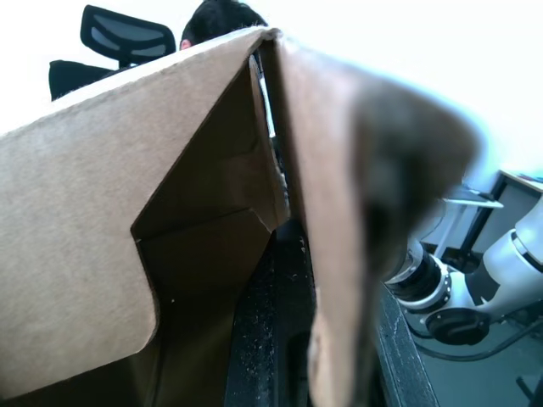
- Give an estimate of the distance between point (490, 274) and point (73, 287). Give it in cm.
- 37 cm
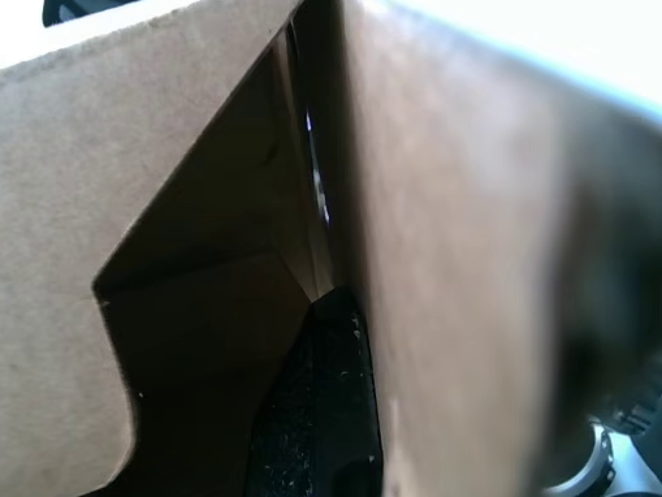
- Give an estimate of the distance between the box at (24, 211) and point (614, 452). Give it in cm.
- 38 cm
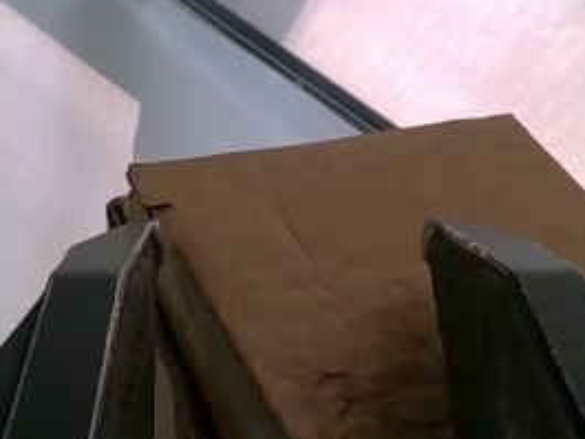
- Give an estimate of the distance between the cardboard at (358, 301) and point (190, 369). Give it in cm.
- 2 cm
